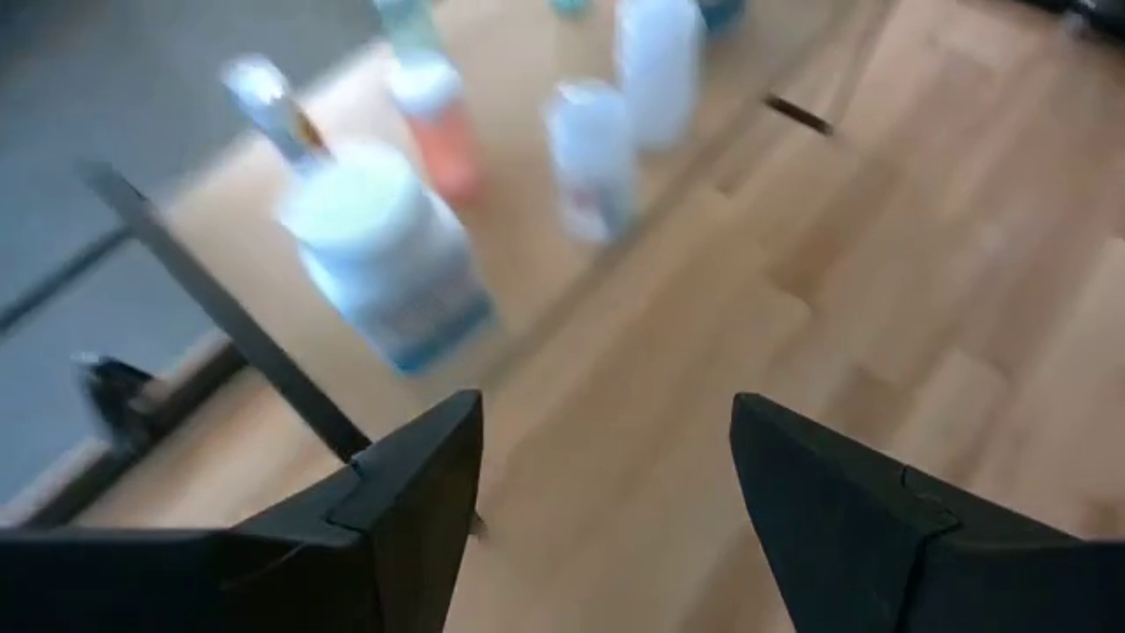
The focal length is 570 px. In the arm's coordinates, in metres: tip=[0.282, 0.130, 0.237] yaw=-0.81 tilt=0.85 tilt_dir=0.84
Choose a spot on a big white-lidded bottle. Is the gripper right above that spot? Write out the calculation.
Big white-lidded bottle: at (377, 229)
Where the gripper would land: (625, 560)
Offset right in the picture ≈ -0.064 m
Offset up in the picture ≈ 0.063 m
Picture right, in the arm's axes = (cos(yaw), sin(yaw)) = (cos(-0.81), sin(-0.81)) = (0.689, -0.724)
Picture up, in the arm's axes = (-sin(yaw), cos(yaw)) = (0.724, 0.689)
Move = offset right × picture right + offset up × picture up = -0.064 × (0.689, -0.724) + 0.063 × (0.724, 0.689) = (0.002, 0.090) m
New position = tip + move = (0.282, 0.130) + (0.002, 0.090) = (0.284, 0.220) m
Distance to move = √(0.002² + 0.090²) = 0.090 m
Lined up (within 0.02 m)? 0.090 ≥ 0.02, so no
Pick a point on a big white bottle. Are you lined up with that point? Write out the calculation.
Big white bottle: at (658, 34)
Where the gripper would land: (625, 560)
Offset right in the picture ≈ 0.023 m
Offset up in the picture ≈ 0.170 m
Picture right, in the arm's axes = (cos(yaw), sin(yaw)) = (cos(-0.81), sin(-0.81)) = (0.689, -0.724)
Picture up, in the arm's axes = (-sin(yaw), cos(yaw)) = (0.724, 0.689)
Move = offset right × picture right + offset up × picture up = 0.023 × (0.689, -0.724) + 0.170 × (0.724, 0.689) = (0.139, 0.100) m
New position = tip + move = (0.282, 0.130) + (0.139, 0.100) = (0.421, 0.230) m
Distance to move = √(0.139² + 0.100²) = 0.171 m
Lined up (within 0.02 m)? 0.171 ≥ 0.02, so no
